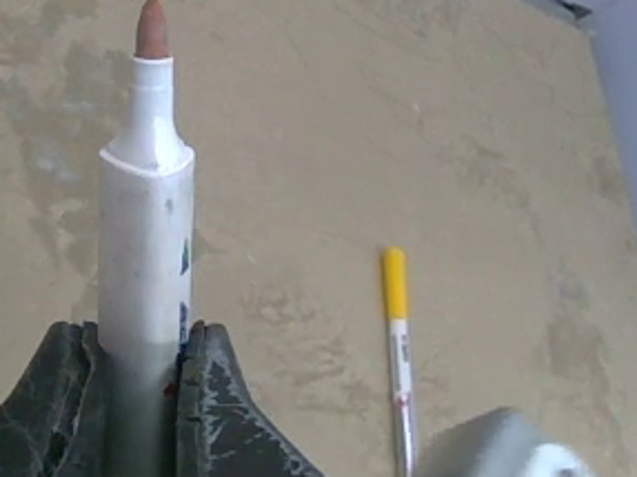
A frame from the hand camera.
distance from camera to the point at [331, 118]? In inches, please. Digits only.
22.6
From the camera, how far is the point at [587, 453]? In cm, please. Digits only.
67.1
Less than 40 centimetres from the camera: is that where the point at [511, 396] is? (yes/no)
no
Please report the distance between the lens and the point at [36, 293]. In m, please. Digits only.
0.389
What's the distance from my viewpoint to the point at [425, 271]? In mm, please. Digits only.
596
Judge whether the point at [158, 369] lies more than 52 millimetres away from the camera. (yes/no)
yes
